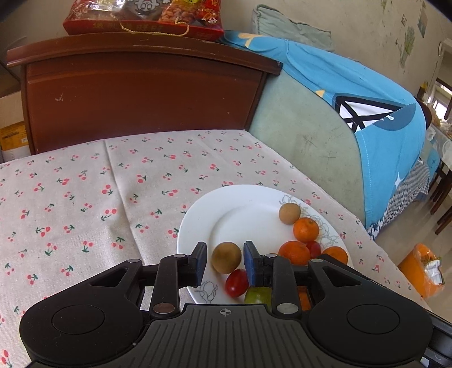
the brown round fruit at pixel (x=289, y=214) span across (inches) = 1.0
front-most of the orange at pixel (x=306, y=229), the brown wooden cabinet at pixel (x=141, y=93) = orange
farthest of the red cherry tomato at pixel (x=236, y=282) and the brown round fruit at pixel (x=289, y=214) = brown round fruit
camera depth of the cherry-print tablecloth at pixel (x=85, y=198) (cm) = 19.7
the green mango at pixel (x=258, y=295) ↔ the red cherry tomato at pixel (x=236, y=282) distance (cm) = 2.2
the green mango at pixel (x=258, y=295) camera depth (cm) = 14.4
